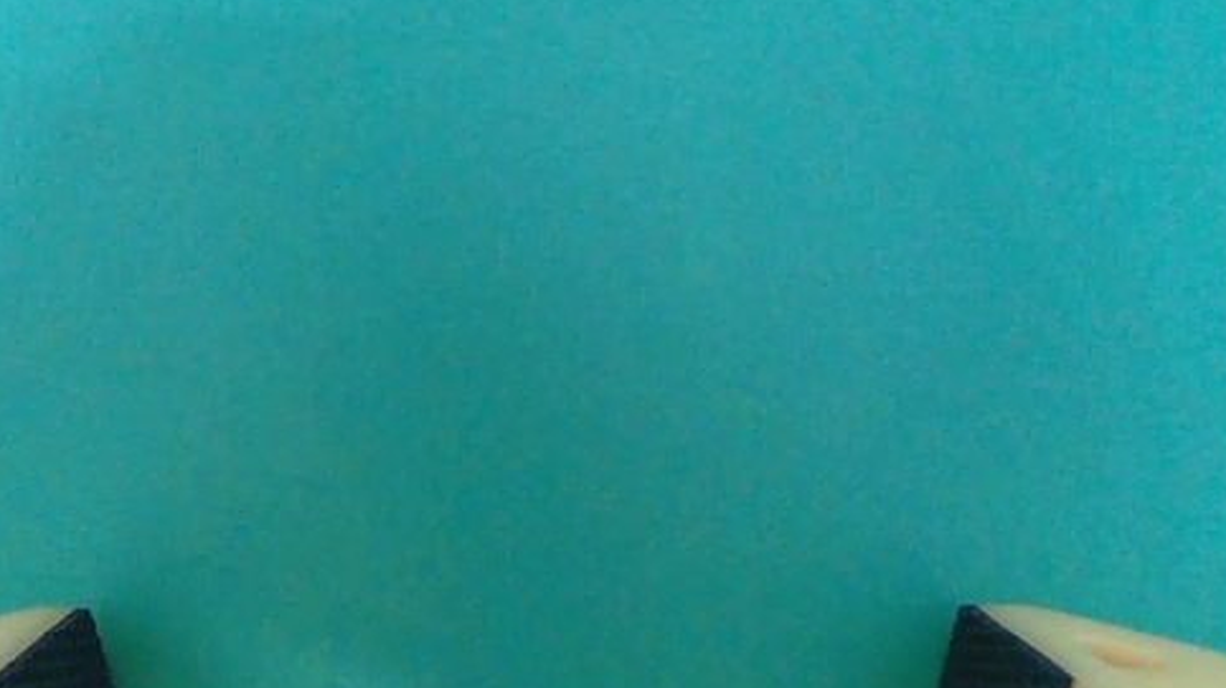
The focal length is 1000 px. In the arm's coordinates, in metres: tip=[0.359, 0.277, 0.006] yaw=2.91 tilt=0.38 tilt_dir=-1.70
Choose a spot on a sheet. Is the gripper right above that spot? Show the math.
Sheet: pixel (524, 166)
Where the gripper would land: (530, 652)
Gap right in the image ≈ -0.001 m
Gap up in the image ≈ 0.046 m
Image right, in the arm's axes = (cos(yaw), sin(yaw)) = (cos(2.91), sin(2.91)) = (-0.973, 0.230)
Image up, in the arm's axes = (-sin(yaw), cos(yaw)) = (-0.230, -0.973)
Move = gap right · image right + gap up · image up = -0.001 · (-0.973, 0.230) + 0.046 · (-0.230, -0.973) = (-0.010, -0.045) m
New position = tip + move = (0.359, 0.277) + (-0.010, -0.045) = (0.349, 0.232) m
Length of the move = √((-0.010)² + (-0.045)²) = 0.046 m
Lined up (within 0.02 m)? 0.046 ≥ 0.02, so no
